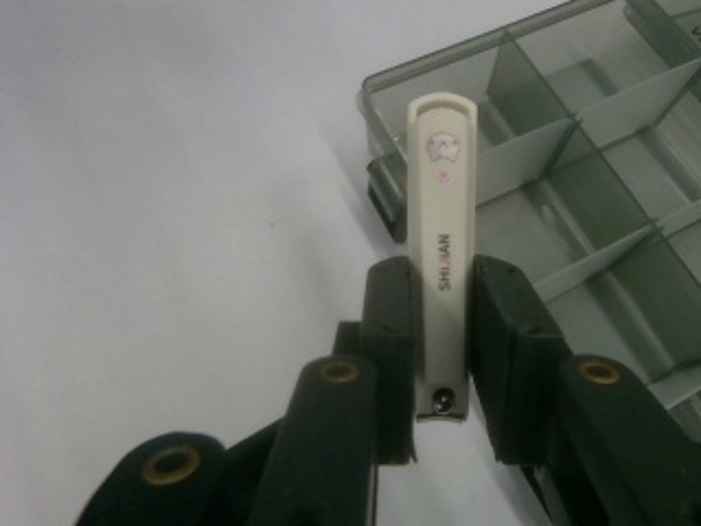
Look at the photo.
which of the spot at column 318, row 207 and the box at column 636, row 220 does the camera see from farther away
The spot at column 318, row 207.
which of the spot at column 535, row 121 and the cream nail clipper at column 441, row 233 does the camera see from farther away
The spot at column 535, row 121.
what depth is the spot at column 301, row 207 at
20.4 cm.
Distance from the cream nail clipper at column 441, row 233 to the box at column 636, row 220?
10.9 cm.
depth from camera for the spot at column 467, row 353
8.9 cm.
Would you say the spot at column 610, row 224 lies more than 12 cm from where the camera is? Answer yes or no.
Yes.
